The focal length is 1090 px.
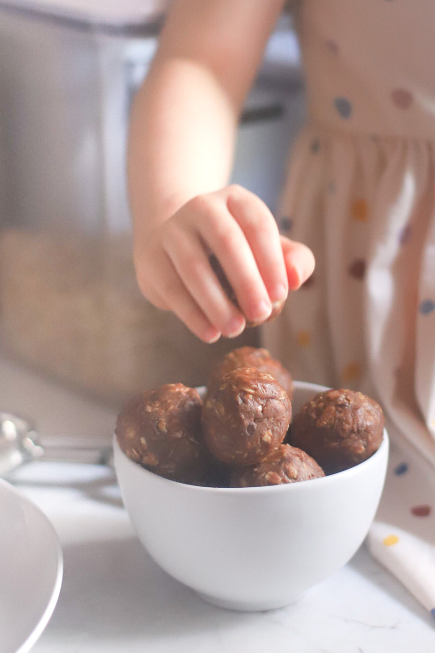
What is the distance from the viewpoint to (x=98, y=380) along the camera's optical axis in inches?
26.2

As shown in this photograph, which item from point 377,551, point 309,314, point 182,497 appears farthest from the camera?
point 309,314

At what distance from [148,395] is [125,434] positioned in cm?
2

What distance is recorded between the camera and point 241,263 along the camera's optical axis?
1.35 feet

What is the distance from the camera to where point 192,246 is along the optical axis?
16.8 inches

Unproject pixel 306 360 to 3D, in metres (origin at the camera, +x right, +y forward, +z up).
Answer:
(0.05, 0.63, -0.02)

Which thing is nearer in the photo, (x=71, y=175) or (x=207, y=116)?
(x=207, y=116)

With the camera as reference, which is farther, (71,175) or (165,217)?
(71,175)

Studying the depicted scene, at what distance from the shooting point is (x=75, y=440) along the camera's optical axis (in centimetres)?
62

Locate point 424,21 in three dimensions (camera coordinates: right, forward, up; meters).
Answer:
(0.11, 0.54, 0.15)

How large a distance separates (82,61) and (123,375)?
187 mm

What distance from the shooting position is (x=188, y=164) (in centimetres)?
50

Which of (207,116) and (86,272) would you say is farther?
(86,272)

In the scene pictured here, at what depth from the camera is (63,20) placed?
2.05ft

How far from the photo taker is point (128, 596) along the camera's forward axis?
1.62 ft

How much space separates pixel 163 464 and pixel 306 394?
88mm

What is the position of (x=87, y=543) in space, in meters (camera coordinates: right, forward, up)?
(-0.06, 0.53, -0.10)

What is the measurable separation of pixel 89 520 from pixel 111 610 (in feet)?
0.25

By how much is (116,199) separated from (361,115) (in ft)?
0.52

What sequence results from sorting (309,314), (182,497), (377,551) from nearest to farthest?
(182,497) < (377,551) < (309,314)

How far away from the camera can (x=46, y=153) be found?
27.1 inches

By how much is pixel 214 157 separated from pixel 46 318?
20 cm

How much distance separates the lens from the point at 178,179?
1.62 ft
